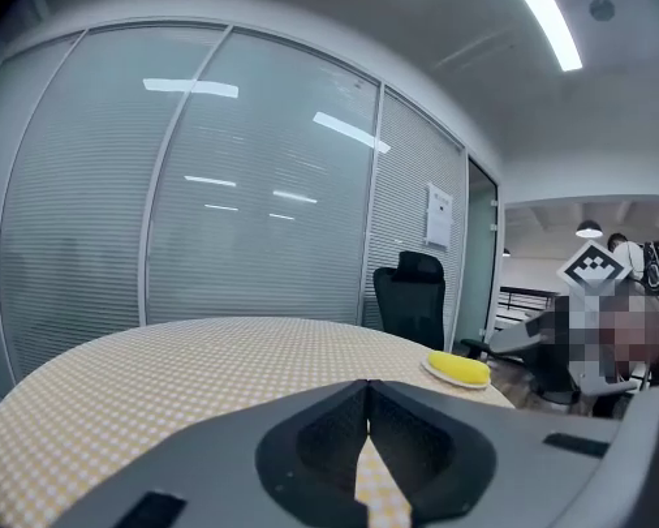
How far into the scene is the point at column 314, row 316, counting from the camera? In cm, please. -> Somewhere near 101.4 centimetres.
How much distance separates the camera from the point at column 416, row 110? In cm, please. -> Looks like 133.1 centimetres.
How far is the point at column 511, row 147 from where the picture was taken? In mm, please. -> Estimated at 1935 millimetres.
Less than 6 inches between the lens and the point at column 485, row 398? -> no
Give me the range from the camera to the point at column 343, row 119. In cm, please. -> The depth is 107.3 centimetres.
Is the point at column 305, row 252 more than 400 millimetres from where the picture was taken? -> yes
